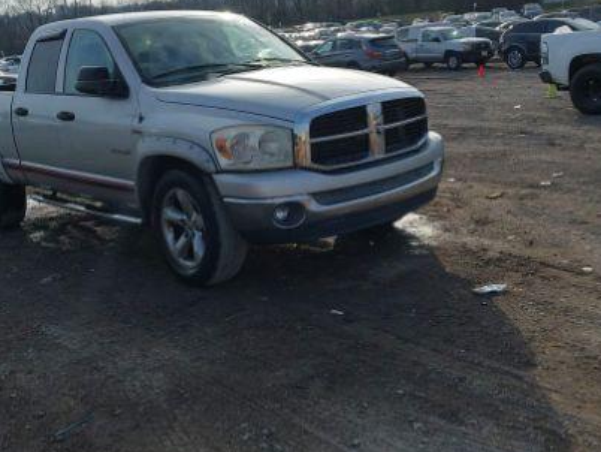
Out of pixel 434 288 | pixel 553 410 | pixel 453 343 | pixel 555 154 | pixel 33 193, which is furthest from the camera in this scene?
pixel 555 154

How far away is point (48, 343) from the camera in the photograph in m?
5.12

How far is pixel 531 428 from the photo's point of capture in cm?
368

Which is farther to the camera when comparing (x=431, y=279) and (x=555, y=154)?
(x=555, y=154)

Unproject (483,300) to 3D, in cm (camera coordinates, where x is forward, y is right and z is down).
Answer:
(525, 120, 48)

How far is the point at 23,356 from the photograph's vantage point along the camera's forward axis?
4.94 meters

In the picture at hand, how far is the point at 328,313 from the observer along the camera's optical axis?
5.19 metres

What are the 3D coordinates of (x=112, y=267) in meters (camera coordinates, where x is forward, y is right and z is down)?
(6.66, -1.60, 0.35)

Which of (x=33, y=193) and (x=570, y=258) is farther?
(x=33, y=193)

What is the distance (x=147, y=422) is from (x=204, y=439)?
1.23 feet

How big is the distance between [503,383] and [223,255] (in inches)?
82.8

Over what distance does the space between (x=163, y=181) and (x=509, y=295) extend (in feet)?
8.21

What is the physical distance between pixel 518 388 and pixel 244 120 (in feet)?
7.71

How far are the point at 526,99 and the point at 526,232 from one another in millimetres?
10930

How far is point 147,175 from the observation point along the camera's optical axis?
19.0 feet

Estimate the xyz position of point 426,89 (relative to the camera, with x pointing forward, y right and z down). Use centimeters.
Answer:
(2274, 365, -396)

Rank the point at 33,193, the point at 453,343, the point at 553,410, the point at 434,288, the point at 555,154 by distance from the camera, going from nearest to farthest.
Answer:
1. the point at 553,410
2. the point at 453,343
3. the point at 434,288
4. the point at 33,193
5. the point at 555,154

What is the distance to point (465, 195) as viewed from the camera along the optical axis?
8.29 meters

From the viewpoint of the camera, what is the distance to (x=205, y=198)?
209 inches

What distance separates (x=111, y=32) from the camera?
6.27 meters

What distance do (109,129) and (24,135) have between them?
1596 millimetres

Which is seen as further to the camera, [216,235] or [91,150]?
[91,150]

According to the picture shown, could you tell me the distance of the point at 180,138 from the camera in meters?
5.39
